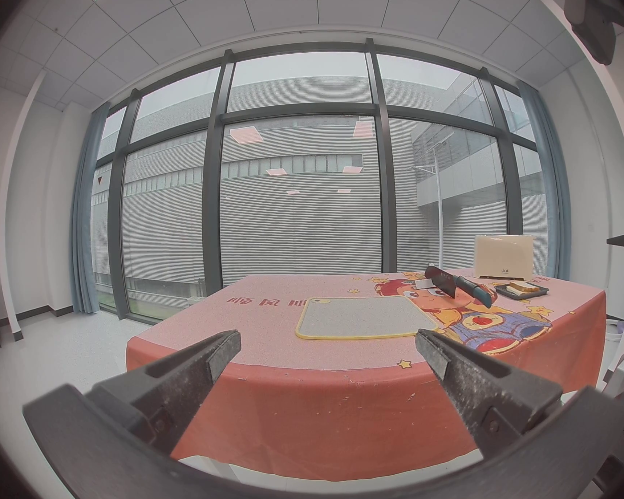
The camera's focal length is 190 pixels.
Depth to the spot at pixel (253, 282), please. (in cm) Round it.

Its depth is about 70 cm.

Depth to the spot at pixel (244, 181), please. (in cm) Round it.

Its depth is about 154 cm.

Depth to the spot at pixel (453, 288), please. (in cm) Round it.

Its depth is about 41 cm.

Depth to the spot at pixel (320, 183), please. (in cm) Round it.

Its depth is about 150 cm.

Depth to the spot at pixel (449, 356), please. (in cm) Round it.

Its depth is about 7 cm.

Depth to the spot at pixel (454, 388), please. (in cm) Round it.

Its depth is about 6 cm.

